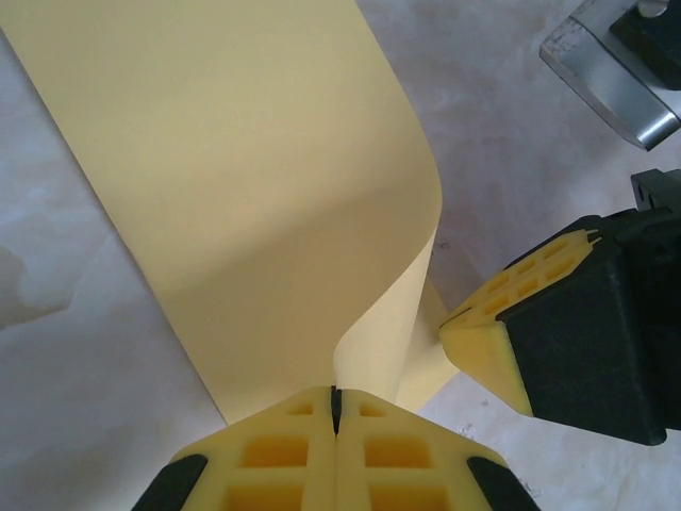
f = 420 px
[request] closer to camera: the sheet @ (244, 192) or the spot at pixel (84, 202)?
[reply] The spot at pixel (84, 202)
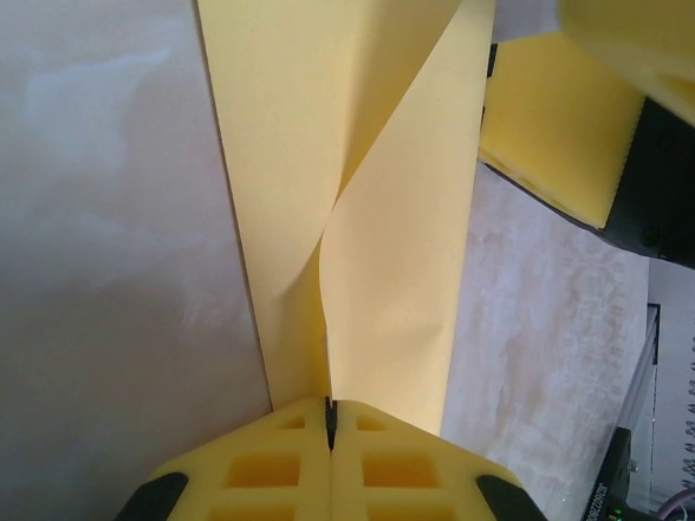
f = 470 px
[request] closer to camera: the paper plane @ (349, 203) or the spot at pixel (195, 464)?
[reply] The spot at pixel (195, 464)
